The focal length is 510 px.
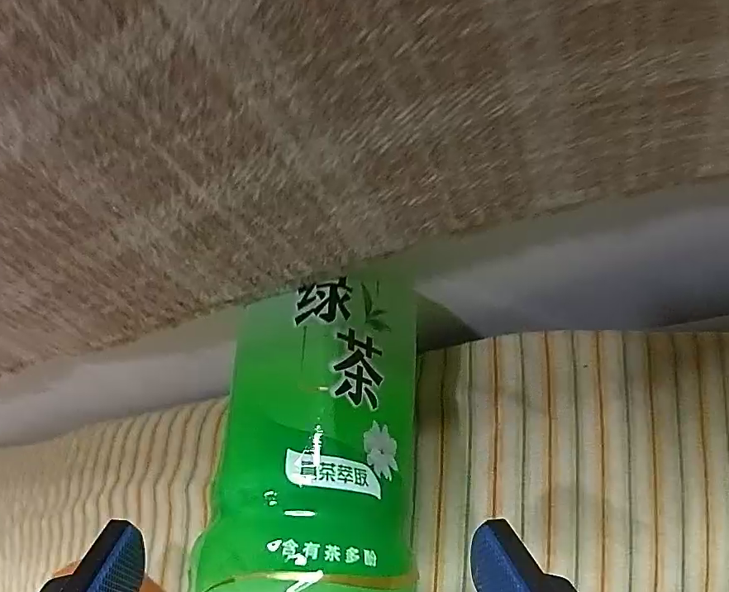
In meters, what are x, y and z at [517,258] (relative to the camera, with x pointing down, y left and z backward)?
(-0.013, -0.050, -0.161)

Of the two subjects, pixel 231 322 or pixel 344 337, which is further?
pixel 231 322

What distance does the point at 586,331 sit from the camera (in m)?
0.162

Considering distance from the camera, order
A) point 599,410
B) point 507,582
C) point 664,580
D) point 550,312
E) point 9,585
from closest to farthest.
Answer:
point 507,582 < point 664,580 < point 599,410 < point 550,312 < point 9,585

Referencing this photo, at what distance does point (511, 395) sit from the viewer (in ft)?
0.533

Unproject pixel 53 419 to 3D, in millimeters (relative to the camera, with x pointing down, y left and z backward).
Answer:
(63, 171, -237)

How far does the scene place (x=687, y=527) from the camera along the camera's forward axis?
119 millimetres

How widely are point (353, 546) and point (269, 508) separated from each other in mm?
21

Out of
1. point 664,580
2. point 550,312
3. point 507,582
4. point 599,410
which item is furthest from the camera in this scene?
point 550,312

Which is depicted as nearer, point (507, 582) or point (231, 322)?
point (507, 582)

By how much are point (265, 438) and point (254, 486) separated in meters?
0.012

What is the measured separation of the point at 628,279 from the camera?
16.0 centimetres

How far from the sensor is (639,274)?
0.159m

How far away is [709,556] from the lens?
112mm

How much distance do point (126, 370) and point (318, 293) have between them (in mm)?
128

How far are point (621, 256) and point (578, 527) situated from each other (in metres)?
0.088

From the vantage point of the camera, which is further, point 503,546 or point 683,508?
point 683,508

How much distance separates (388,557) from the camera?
0.103 m

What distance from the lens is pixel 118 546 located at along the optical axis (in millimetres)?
89

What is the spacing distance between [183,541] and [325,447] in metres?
0.106

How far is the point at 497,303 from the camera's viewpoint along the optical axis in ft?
0.577

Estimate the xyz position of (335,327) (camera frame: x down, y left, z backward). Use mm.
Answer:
(8, 8, -130)

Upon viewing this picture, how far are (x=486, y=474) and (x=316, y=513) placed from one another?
0.071 m
